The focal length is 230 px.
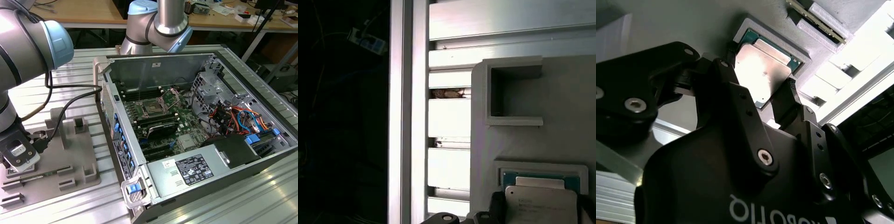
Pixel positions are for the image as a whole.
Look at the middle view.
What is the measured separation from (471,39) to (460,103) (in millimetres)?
50

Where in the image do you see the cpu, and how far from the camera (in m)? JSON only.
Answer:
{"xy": [542, 214], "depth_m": 0.160}

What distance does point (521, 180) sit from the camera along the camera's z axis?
156mm

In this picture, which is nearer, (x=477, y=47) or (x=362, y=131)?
(x=477, y=47)

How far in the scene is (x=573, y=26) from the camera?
0.143m

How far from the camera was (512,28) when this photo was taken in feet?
0.539

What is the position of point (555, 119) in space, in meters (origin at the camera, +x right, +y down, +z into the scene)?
(0.067, 0.005, 0.144)

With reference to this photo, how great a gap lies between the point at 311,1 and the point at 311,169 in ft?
3.440

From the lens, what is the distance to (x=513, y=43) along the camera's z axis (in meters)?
0.164

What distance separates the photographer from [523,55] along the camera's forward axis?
0.160m

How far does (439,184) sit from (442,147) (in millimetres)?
29

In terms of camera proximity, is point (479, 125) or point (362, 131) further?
point (362, 131)

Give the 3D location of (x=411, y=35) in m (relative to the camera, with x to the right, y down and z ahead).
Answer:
(-0.030, -0.065, 0.200)

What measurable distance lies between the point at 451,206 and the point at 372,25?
1.274 m

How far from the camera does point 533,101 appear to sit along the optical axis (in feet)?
0.500

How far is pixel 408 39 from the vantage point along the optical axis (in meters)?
0.198

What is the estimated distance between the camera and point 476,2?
181 millimetres

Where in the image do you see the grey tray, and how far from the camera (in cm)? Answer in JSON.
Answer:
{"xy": [589, 105], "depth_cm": 13.5}

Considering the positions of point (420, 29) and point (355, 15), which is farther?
point (355, 15)
